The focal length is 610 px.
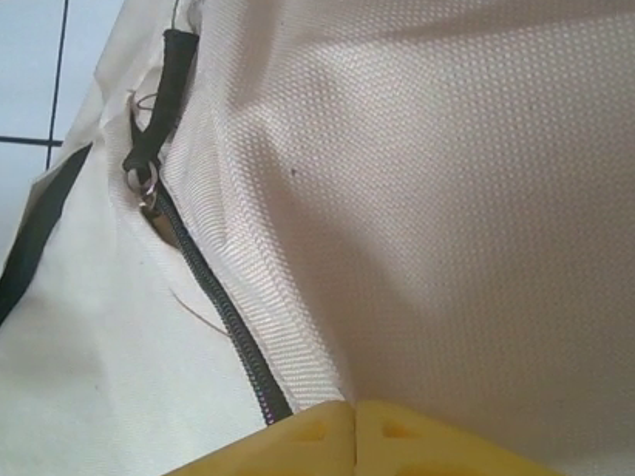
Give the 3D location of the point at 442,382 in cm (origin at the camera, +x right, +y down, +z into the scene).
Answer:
(1.9, 2.1, 9.0)

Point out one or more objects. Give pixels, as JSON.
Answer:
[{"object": "black zipper", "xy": [212, 297]}]

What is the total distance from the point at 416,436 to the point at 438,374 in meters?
0.014

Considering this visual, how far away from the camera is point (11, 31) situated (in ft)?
1.366

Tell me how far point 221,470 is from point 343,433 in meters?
0.016

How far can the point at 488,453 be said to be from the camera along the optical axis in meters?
0.073

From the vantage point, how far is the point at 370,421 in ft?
0.269

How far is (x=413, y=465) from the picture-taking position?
0.234 ft

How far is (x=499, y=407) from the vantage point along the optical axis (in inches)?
3.48

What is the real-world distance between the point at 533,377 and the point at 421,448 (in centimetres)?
2.2

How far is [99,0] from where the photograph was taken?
0.353 m

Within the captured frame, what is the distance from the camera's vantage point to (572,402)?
0.283 feet

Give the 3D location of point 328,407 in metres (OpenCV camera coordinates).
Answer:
(0.002, 0.024, 0.087)

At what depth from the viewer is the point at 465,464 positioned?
0.071 m
